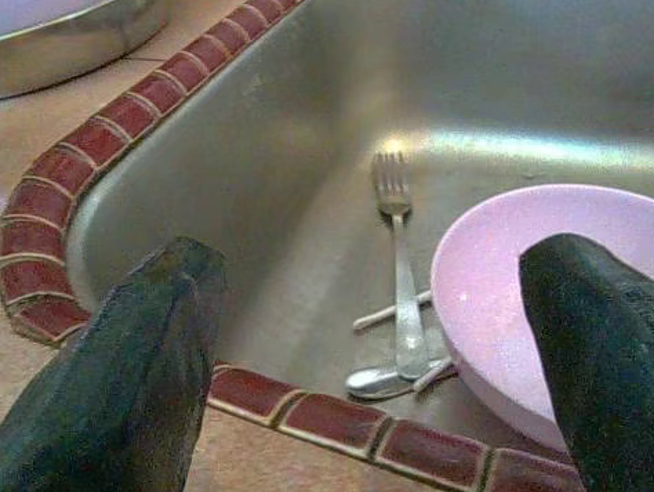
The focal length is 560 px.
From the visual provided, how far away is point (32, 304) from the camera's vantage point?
0.146 meters

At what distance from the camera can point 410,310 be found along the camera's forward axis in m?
0.321

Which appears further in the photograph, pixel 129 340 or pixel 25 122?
pixel 25 122

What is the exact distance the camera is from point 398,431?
0.107 metres

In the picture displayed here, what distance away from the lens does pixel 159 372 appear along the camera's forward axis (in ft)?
0.228

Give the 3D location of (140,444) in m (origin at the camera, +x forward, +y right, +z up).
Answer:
(0.064, -0.021, -0.022)

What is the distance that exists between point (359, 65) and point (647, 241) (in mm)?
203

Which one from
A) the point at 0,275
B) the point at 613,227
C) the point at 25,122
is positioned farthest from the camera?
the point at 613,227

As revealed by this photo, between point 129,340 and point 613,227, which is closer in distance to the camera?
point 129,340

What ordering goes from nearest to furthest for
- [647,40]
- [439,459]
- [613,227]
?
[439,459] → [613,227] → [647,40]

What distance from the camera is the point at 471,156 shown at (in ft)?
1.325

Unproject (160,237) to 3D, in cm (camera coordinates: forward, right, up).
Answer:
(23.1, -6.9, 0.4)

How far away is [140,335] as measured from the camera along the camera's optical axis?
69 millimetres

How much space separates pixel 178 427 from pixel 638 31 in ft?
1.146

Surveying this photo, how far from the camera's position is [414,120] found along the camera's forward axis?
40.3 cm

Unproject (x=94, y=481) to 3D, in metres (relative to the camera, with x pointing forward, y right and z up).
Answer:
(0.059, -0.024, -0.025)

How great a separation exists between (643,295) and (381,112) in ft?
1.096

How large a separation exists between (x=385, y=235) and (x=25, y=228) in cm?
24.3

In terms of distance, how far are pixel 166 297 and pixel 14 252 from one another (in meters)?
0.111

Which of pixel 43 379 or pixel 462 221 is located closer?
pixel 43 379

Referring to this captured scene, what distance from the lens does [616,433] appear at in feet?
0.239

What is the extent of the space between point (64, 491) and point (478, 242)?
0.256m

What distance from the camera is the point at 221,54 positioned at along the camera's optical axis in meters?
0.268
